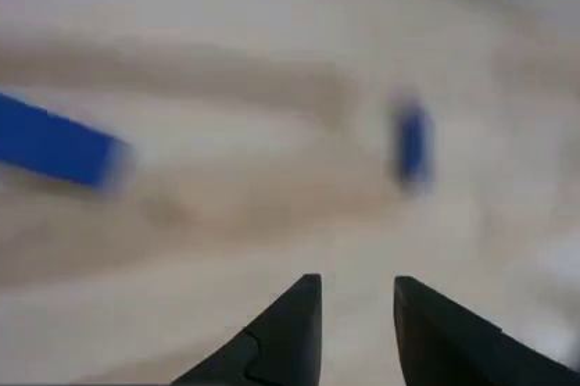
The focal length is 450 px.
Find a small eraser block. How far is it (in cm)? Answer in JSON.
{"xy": [18, 135], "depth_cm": 14.5}
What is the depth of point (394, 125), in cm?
26.1
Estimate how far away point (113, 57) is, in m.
0.158
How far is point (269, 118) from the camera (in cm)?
20.6
